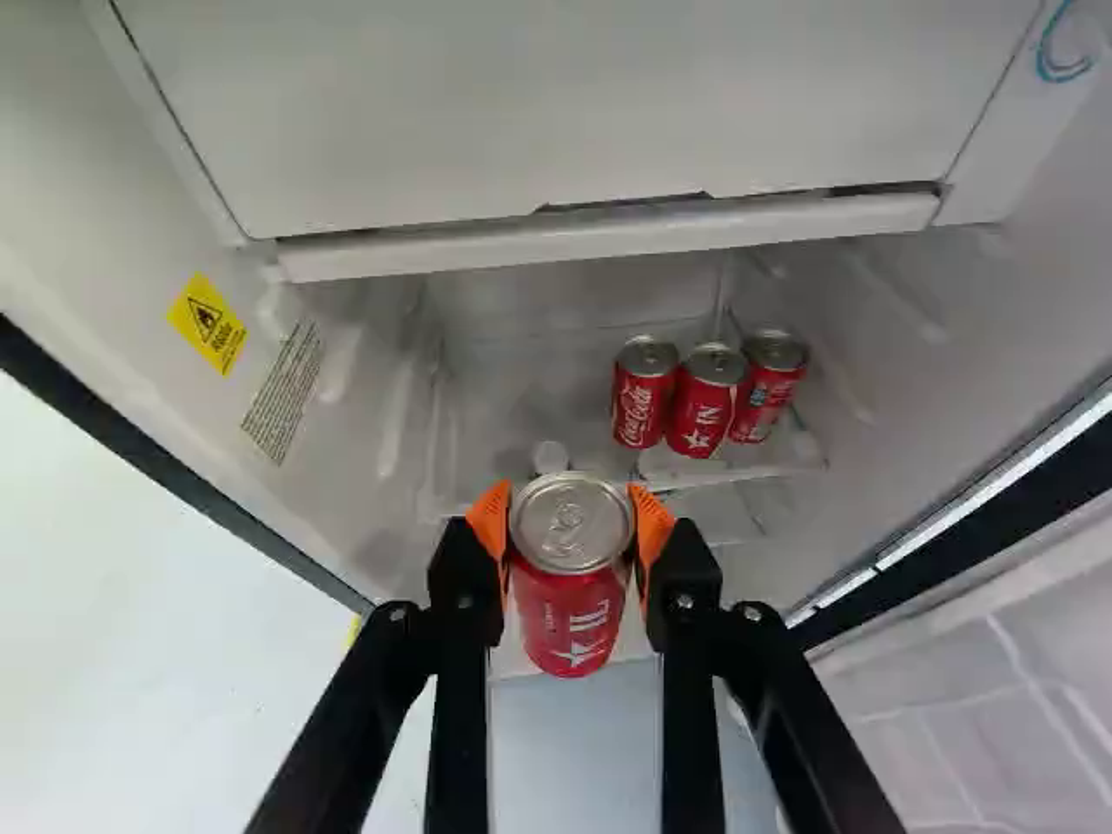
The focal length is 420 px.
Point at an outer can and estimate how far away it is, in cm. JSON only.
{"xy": [777, 355], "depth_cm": 35.2}
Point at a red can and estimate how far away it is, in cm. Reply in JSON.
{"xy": [713, 372], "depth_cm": 34.1}
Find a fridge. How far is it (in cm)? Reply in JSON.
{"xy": [419, 209], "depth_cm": 18.0}
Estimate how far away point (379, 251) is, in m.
0.198
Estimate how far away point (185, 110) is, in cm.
13.9
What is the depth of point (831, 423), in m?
0.384
